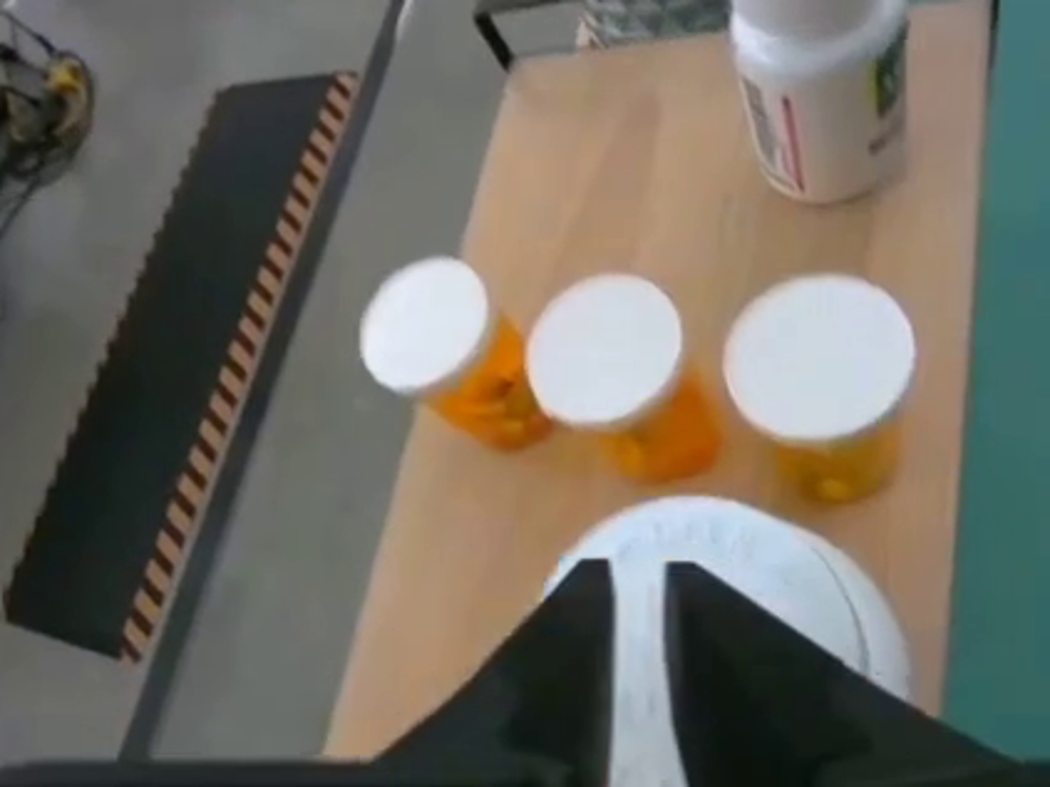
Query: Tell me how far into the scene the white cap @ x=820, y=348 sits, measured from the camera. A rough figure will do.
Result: 20 cm.
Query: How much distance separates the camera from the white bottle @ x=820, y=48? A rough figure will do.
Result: 23 cm.
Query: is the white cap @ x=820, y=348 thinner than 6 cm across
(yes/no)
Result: Yes.
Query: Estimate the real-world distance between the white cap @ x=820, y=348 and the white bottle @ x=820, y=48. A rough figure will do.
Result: 10 cm.
